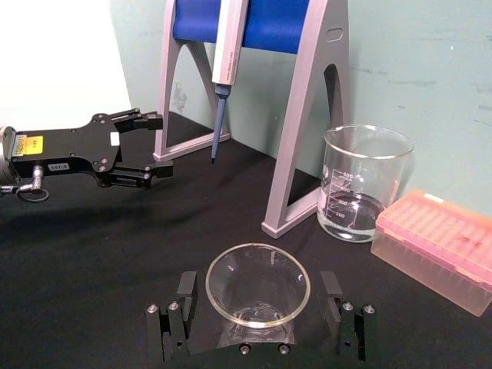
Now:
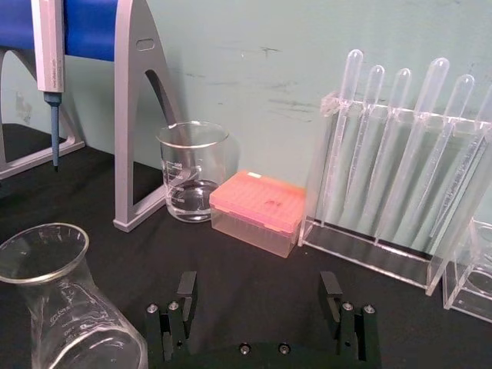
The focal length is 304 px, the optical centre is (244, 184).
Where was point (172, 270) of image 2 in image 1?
[327, 296]
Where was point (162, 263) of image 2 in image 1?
[315, 283]
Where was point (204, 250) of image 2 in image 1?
[364, 279]
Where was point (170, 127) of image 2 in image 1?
[337, 129]
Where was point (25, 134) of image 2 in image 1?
[178, 122]
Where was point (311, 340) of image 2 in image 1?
out of view
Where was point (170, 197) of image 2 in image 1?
[327, 208]
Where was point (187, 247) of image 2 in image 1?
[343, 270]
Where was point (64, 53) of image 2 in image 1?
[242, 45]
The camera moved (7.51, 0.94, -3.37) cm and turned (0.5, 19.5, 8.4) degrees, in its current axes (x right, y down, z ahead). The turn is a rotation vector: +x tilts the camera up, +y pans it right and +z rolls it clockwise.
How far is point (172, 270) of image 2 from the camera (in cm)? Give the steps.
Same point in image 1: (327, 296)
Lens distortion: small
Without the rotation = (327, 296) rotated by (-0.5, -19.5, -8.4) degrees = (237, 289)
Disparity in x = 237 − 172 = 65 px
Pixels from centre = 237 − 244 = -7 px
Depth = (focal length × move right − pixels from centre × move ahead) / disparity = (304 × 7.51 − (-7) × (-3.37)) / 65 = (2283.04 − 23.59) / 65 = 2259.45 / 65 = 34.8 cm
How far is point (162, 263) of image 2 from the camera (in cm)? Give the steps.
Same point in image 1: (315, 283)
Lens distortion: small
Without the rotation = (315, 283) rotated by (-0.5, -19.5, -8.4) degrees = (224, 280)
Disparity in x = 224 − 162 = 62 px
Pixels from centre = 224 − 244 = -20 px
Depth = (focal length × move right − pixels from centre × move ahead) / disparity = (304 × 7.51 − (-20) × (-3.37)) / 62 = (2283.04 − 67.4) / 62 = 2215.64 / 62 = 35.7 cm
